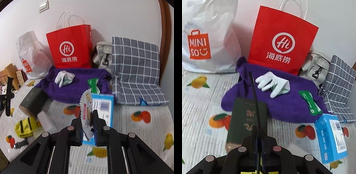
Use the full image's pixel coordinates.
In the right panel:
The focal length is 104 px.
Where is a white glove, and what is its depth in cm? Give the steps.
Location: (271, 84)
Endpoints: (260, 89), (285, 79)
Size in the image = √((285 - 260)² + (89 - 79)²) = 27 px
Real size ≈ 9.0 cm
Distance from the camera = focal length × real size / size in the image = 104 × 9.0 / 27 = 34.7 cm
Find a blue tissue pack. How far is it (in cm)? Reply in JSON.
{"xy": [330, 137], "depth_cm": 23.3}
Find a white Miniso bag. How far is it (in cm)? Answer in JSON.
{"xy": [206, 36], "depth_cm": 21.7}
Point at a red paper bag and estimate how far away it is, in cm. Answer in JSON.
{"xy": [281, 44], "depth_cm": 32.7}
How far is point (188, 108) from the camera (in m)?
0.249
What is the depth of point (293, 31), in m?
0.283
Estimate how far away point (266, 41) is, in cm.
32.3
